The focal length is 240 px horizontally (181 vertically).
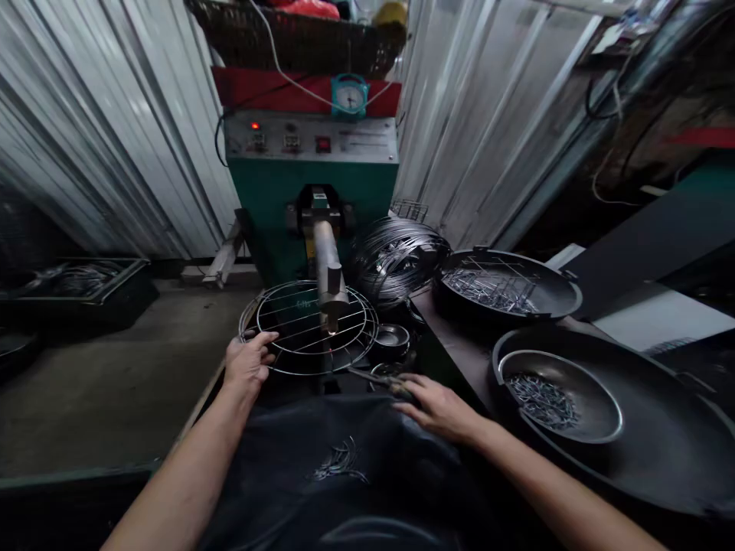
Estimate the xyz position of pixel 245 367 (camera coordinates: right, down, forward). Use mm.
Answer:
(-171, 169, 323)

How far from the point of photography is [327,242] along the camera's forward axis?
0.438 metres

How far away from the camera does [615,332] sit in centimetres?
168.9

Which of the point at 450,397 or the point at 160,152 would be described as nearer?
the point at 450,397

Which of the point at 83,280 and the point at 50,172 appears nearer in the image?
the point at 50,172

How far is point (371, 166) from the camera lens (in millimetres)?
533

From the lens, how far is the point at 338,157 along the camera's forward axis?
507 millimetres

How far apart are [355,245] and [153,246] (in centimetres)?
127.7

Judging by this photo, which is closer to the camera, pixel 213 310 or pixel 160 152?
pixel 160 152

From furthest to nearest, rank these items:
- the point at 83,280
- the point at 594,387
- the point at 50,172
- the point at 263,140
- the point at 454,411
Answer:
the point at 83,280 → the point at 50,172 → the point at 594,387 → the point at 263,140 → the point at 454,411

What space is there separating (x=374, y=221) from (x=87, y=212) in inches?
53.67

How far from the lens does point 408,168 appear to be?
115.6 cm

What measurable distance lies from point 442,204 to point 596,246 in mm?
1113

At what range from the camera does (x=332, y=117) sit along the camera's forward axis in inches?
19.70

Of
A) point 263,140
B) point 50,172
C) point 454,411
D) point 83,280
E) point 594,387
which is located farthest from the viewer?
point 83,280

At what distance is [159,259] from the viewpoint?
1307 millimetres

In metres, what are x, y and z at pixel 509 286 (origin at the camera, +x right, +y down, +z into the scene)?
(0.486, 0.053, 0.871)

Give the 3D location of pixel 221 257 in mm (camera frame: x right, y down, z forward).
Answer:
(-292, -46, 467)

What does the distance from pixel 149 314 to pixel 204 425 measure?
55.40 inches

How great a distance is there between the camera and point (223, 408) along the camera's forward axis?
0.285m

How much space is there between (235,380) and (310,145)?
1.867ft

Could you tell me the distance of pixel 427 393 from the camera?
1.104 feet

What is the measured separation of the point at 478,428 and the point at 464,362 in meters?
0.349
